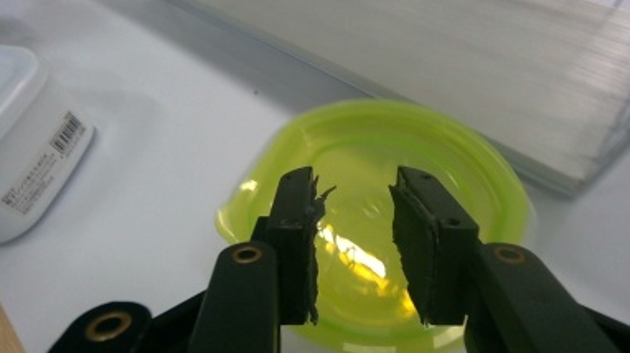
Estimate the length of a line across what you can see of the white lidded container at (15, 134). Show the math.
Physical size: about 10.0 cm
Opposite edges: (35, 55), (35, 223)
Apparent size = 223 - 55 = 168 px
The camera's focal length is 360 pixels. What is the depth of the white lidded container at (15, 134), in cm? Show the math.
Depth = focal length * physical size / apparent size = 360 * 10.0 / 168 = 21.4 cm
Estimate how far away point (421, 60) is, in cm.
24.0
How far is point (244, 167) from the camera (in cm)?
22.9
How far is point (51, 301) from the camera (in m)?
0.195
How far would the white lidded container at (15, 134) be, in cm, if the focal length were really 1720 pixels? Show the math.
Depth = focal length * physical size / apparent size = 1720 * 10.0 / 168 = 102.4 cm
